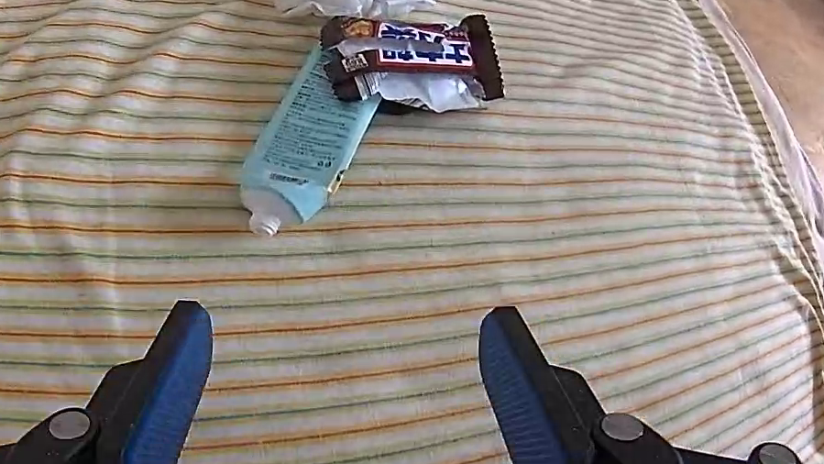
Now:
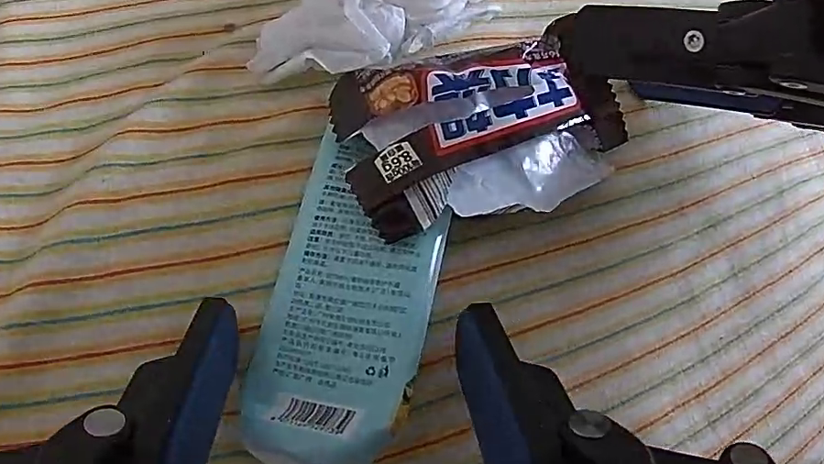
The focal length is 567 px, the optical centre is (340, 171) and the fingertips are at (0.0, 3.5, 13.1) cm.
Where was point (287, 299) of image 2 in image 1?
[277, 126]
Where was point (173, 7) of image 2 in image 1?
out of view
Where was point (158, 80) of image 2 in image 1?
[216, 1]
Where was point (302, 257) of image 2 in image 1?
[290, 105]
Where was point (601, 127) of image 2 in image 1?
[487, 85]
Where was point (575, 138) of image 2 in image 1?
[467, 86]
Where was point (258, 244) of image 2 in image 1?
[263, 99]
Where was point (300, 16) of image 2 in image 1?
out of view
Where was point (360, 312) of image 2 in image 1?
[319, 135]
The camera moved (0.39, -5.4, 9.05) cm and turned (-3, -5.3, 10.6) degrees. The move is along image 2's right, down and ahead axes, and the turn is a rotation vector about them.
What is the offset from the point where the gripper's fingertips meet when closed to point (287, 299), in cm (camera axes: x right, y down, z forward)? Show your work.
In image 1: (277, 126)
Lens distortion: small
Corrected for the turn = (277, 126) rotated by (3, 5.3, -10.6) degrees = (319, 104)
Disparity in y = 104 - 299 = -195 px
Pixels from centre = 104 - 171 = -67 px
Depth = (focal length × move down - pixels from centre × move ahead) / disparity = (567 × (-5.4) - (-67) × 9.05) / (-195) = (-3061.8 - (-606.35)) / (-195) = -2455.45 / (-195) = 12.6 cm
Right of the camera = (x - centre x) × depth / focal length = (287 - 340) × 12.6 / 567 = -1.2 cm
Down from the camera = (y - centre y) × depth / focal length = (299 - 171) × 12.6 / 567 = 2.8 cm
From the fingertips = (right, down, depth) - fingertips = (-1.2, 2.8, 12.6) - (0.0, 3.5, 13.1) = (-1.2, -0.7, -0.5) cm
If I closed now, would that point be between the fingertips? yes
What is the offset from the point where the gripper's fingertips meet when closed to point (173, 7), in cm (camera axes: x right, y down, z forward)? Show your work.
In image 1: out of view, so can't triangulate
Depth ≈ 17.0 cm
Right of the camera ≈ -5.3 cm
Down from the camera ≈ -5.2 cm
From the fingertips = (right, down, depth) - fingertips = (-5.3, -5.2, 17.0) - (0.0, 3.5, 13.1) = (-5.3, -8.7, 3.9) cm
If I closed now, would that point be between the fingertips? no
